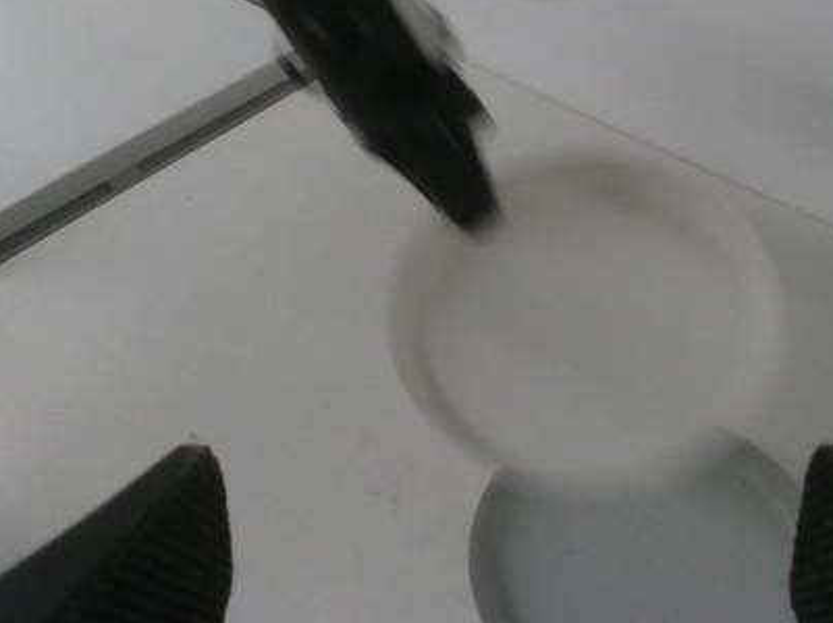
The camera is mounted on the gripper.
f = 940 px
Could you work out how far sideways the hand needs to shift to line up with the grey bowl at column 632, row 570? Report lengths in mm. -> Roughly 83 mm to the right for the grey bowl at column 632, row 570.
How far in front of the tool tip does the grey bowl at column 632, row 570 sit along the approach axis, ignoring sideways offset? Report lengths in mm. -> 308 mm.
